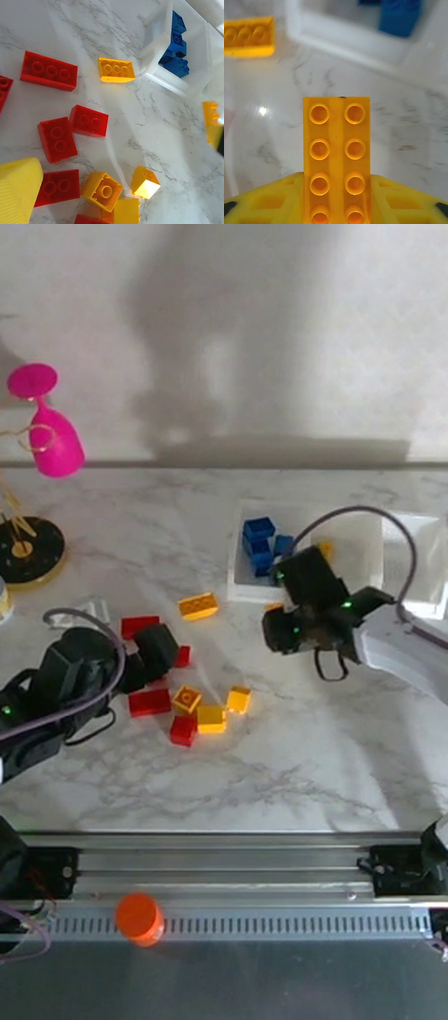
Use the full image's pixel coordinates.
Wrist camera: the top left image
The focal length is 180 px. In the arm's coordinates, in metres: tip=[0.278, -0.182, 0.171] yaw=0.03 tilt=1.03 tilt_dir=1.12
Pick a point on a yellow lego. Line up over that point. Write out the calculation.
Yellow lego: pixel (211, 120)
Going straight down, the gripper lands at: (55, 171)
Offset right in the picture: about 0.187 m
Offset up in the picture: about 0.076 m
Picture right, in the arm's axes = (cos(yaw), sin(yaw)) = (cos(0.03), sin(0.03)) = (1.000, 0.030)
Picture up, in the arm's axes = (-sin(yaw), cos(yaw)) = (-0.030, 1.000)
Move = offset right * picture right + offset up * picture up = 0.187 * (1.000, 0.030) + 0.076 * (-0.030, 1.000) = (0.185, 0.082) m
Target = tip + move = (0.278, -0.182) + (0.185, 0.082) = (0.463, -0.100) m
Length of the move = sqrt(0.185^2 + 0.082^2) = 0.202 m
Lined up before the move (within 0.02 m)? 0.202 >= 0.02, so no
